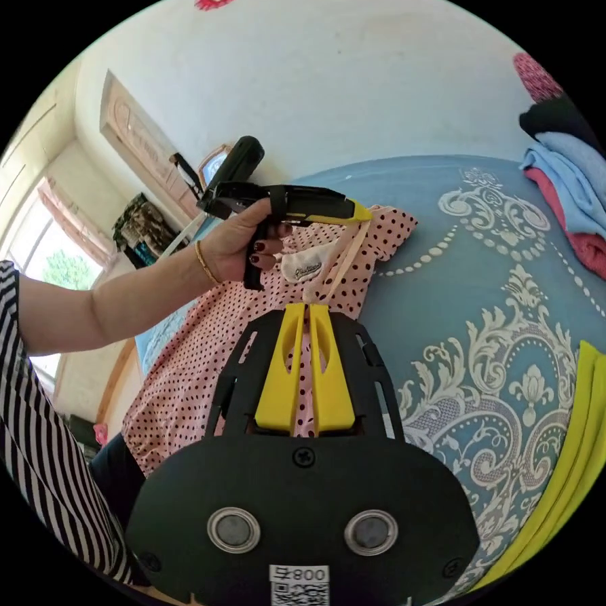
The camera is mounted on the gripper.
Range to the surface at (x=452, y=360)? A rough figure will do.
About 0.14 m.
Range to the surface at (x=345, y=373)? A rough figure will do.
About 0.08 m.
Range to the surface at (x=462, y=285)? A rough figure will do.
About 0.17 m.
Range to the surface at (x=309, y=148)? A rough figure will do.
About 0.56 m.
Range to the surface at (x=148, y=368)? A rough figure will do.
About 0.39 m.
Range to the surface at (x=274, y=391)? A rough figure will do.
About 0.07 m.
